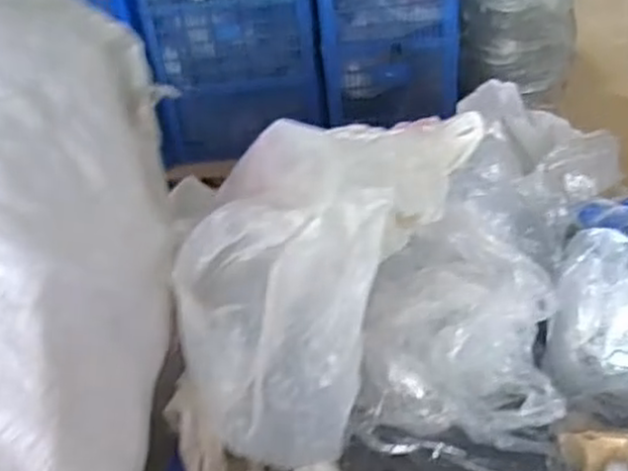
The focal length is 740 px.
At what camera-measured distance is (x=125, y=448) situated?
1.930 feet

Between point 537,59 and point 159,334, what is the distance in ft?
7.355

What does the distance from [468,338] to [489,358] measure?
0.161ft

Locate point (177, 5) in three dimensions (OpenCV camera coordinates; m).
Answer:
(-0.430, -0.725, 2.377)

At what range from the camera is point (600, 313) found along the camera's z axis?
2.615ft

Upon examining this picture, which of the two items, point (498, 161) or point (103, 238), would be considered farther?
point (498, 161)

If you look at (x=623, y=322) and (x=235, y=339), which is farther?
(x=623, y=322)

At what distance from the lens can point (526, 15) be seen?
2432 millimetres

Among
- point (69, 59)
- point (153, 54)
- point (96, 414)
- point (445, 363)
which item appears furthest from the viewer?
point (153, 54)

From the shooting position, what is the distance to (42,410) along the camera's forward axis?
50.0 cm

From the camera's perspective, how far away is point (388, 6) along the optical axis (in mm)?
2336

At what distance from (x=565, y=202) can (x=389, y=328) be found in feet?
0.726

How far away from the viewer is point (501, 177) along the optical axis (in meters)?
0.784

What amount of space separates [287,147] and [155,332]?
8.15 inches

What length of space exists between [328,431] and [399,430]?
0.273ft

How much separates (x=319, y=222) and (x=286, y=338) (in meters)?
0.129

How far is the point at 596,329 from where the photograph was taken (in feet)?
2.594

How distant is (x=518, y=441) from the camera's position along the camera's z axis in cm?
68.3

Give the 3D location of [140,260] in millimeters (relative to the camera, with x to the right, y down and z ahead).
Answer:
(-145, 21, 620)

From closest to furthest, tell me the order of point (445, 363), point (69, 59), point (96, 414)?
point (96, 414)
point (69, 59)
point (445, 363)

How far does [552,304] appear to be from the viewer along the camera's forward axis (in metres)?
0.726

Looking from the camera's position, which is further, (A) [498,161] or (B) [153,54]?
(B) [153,54]

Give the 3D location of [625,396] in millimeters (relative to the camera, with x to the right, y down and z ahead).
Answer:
(317, 164, 748)
